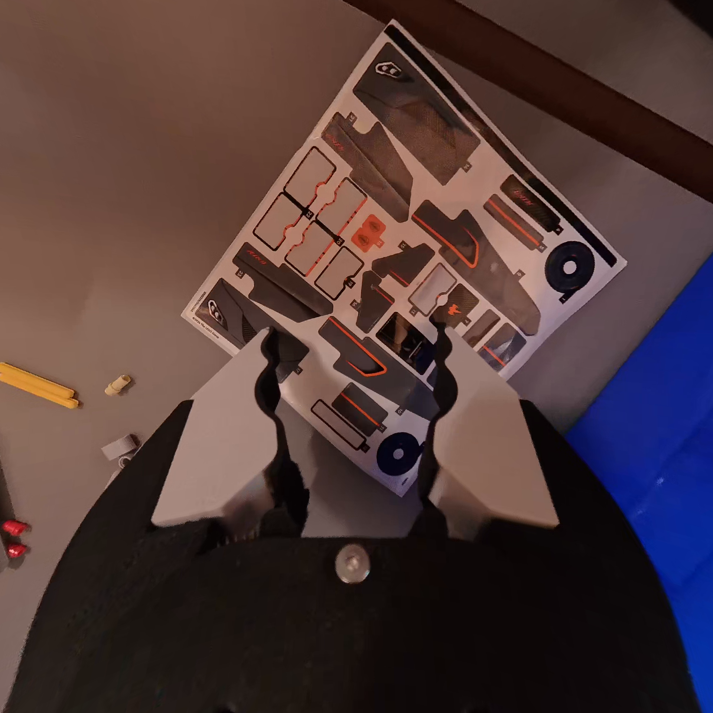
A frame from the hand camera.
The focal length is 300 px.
Is the spot at pixel (553, 439) less than 3.7 cm away from where the picture was taken?
Answer: no
Guess how far the spot at pixel (92, 333) is from the lens. Give it in cm. Answer in a sentence.
Answer: The spot at pixel (92, 333) sits 15.5 cm from the camera.
distance from the spot at pixel (23, 482) to the spot at pixel (335, 23), in cm? Answer in a sentence.
Answer: The vector from the spot at pixel (23, 482) to the spot at pixel (335, 23) has a length of 28.3 cm.
Depth ordering question: the spot at pixel (335, 23) in front of the spot at pixel (23, 482) relative to the camera?
Answer: yes
